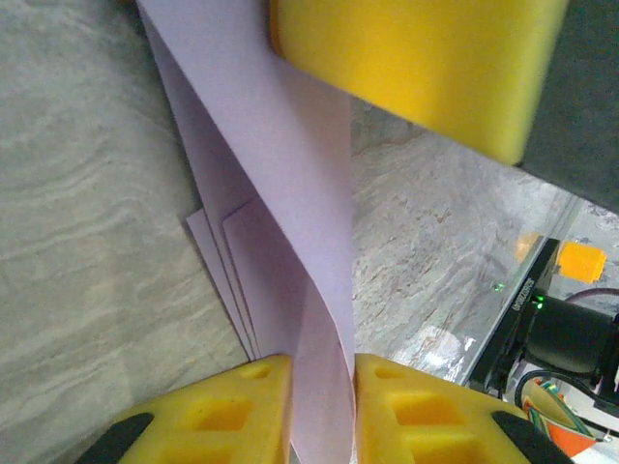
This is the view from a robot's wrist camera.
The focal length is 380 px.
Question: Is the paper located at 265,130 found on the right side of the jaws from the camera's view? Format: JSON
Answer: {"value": false}

